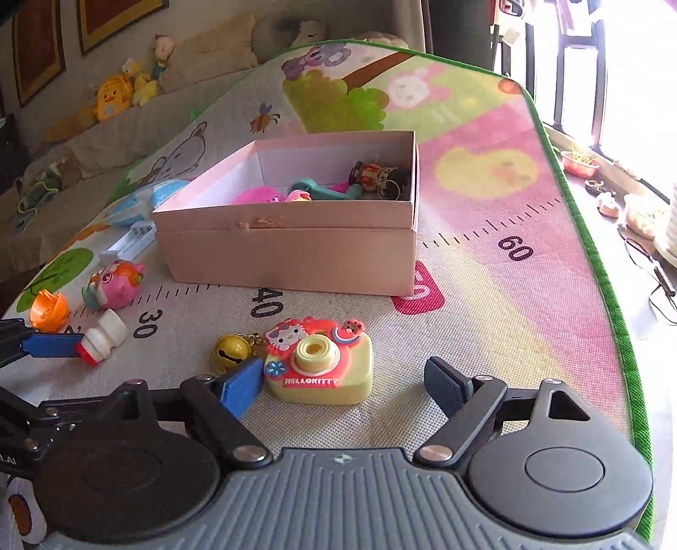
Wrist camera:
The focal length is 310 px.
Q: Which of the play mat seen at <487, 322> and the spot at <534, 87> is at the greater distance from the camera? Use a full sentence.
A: In this photo, of the play mat seen at <487, 322> and the spot at <534, 87>, the more distant one is the spot at <534, 87>.
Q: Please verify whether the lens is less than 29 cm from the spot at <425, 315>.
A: yes
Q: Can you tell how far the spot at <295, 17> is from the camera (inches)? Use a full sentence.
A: From the viewpoint of this photo, the spot at <295, 17> is 38 in away.
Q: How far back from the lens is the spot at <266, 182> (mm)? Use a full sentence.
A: Looking through the camera, the spot at <266, 182> is about 380 mm away.
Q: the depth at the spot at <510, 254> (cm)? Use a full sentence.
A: The range from the camera to the spot at <510, 254> is 22 cm.
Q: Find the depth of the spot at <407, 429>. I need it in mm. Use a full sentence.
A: The spot at <407, 429> sits 136 mm from the camera.
